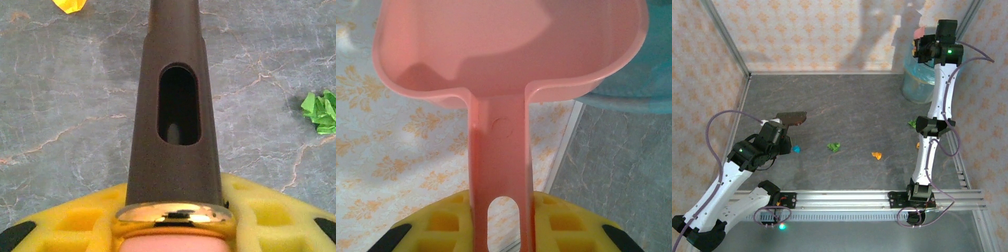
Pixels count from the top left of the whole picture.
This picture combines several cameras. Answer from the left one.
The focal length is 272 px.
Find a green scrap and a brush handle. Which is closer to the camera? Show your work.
Green scrap: pixel (329, 112), depth ≈ 28.4 cm
Brush handle: pixel (174, 94), depth ≈ 8.1 cm
Depths: 8.1 < 28.4
Closer: brush handle
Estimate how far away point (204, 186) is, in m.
0.065
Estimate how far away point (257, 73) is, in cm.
31.1
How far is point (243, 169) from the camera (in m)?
0.292
